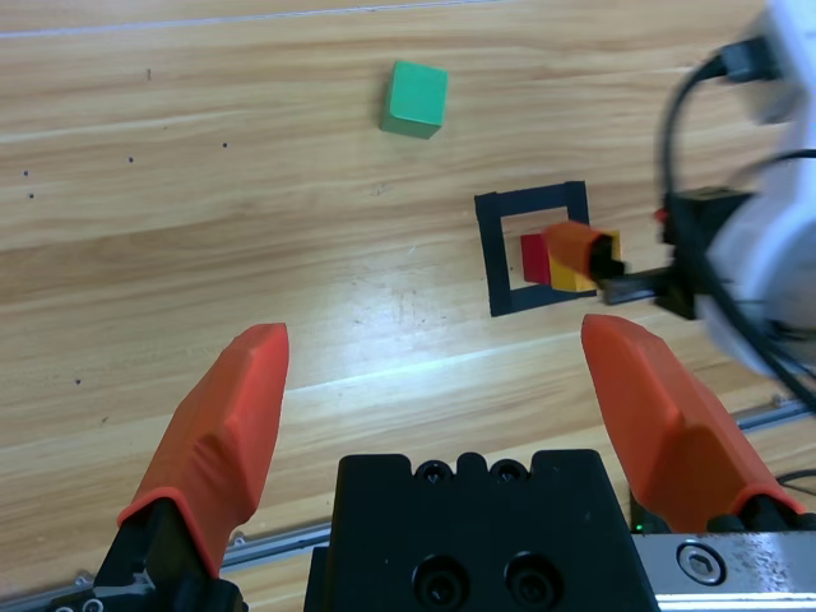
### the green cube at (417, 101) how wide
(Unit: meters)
0.046 meters.

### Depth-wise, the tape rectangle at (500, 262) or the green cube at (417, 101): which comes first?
The green cube.

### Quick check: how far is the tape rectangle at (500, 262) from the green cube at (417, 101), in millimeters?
147 millimeters.

